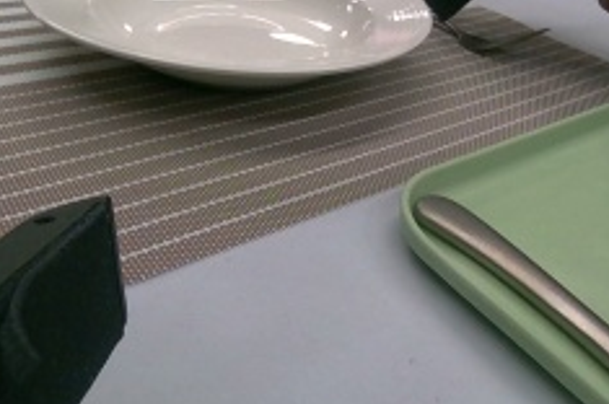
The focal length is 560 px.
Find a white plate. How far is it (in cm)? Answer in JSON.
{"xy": [218, 6], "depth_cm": 35.2}
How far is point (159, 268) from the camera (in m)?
0.184
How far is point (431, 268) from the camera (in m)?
0.192
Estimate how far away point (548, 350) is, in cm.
16.1
